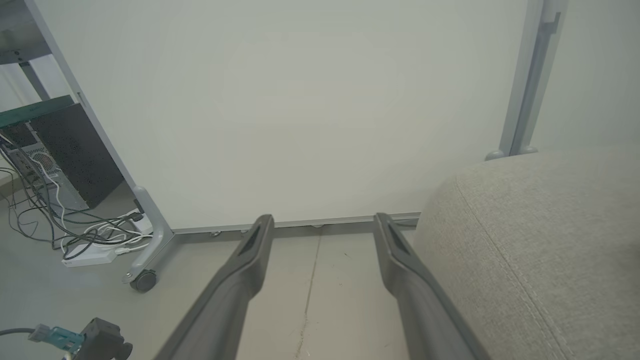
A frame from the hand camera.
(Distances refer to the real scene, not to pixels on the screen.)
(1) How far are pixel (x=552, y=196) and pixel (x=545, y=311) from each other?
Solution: Roughly 123 mm.
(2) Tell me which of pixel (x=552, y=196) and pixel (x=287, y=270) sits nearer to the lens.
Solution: Pretty sure it's pixel (x=552, y=196).
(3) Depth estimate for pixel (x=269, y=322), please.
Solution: Depth: 553 mm.
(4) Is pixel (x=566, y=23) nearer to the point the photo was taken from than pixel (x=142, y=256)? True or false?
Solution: true
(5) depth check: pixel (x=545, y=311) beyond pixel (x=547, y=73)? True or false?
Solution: false
